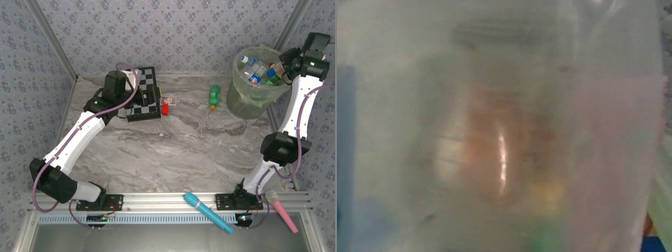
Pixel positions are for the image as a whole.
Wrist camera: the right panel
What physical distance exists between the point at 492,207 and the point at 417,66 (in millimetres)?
25

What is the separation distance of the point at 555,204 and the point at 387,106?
3.0 cm

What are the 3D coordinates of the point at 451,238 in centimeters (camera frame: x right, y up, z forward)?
(-0.8, -1.6, 6.3)

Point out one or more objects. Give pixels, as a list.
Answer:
- clear plastic bottle [479,181]

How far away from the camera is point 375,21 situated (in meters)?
0.07

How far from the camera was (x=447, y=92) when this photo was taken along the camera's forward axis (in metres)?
0.07

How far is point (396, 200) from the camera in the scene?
0.208 feet

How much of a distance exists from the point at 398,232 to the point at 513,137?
2.2cm

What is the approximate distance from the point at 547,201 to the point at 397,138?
0.081 feet

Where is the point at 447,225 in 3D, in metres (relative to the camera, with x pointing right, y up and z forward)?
(-0.008, -0.015, 0.063)

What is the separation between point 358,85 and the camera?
6.7 cm

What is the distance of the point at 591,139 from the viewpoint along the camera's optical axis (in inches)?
2.84

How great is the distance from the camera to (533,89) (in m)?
0.07

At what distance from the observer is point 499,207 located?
0.07 meters

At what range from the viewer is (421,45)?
7.1 cm
